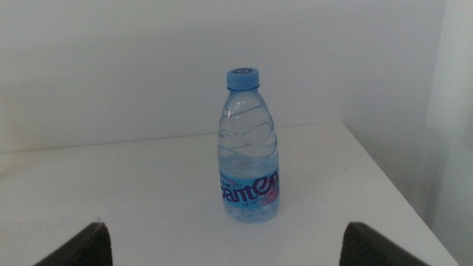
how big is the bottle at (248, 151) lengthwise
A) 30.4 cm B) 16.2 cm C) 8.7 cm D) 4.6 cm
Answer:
B
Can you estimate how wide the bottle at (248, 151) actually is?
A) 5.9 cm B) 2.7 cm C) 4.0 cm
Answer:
A
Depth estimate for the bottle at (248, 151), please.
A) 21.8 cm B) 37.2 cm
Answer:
B
